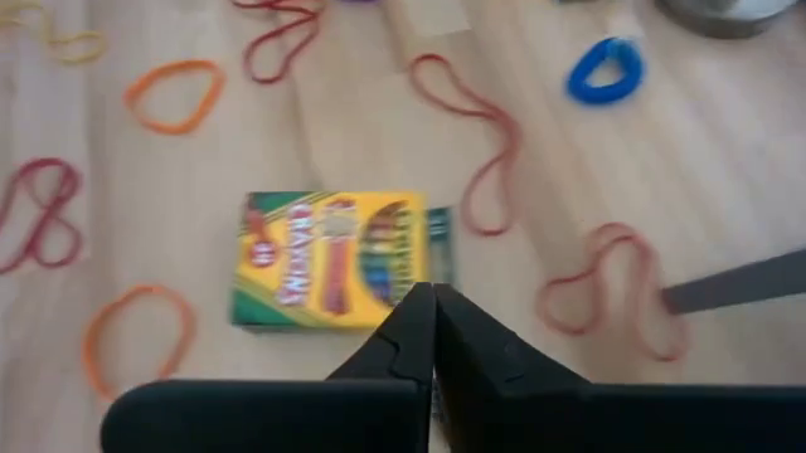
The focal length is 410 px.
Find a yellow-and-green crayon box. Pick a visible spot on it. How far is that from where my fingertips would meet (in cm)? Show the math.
Where the fingertips would meet: at (439, 299), depth ~ 10.9 cm
Yellow-and-green crayon box: at (331, 244), depth ~ 21.0 cm
Forward = object depth - fingertip depth = 21.0 - 10.9 = 10.1 cm
Right of the fingertips ~ -4.5 cm
Down from the fingertips ~ -1.1 cm
Straight-line distance = sqrt(forward**2 + right**2 + down**2) = sqrt(10.1**2 + (-4.5)**2 + (-1.1)**2) = 11.1 cm
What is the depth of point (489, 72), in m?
0.284
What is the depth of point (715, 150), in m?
0.262
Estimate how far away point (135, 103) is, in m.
0.273
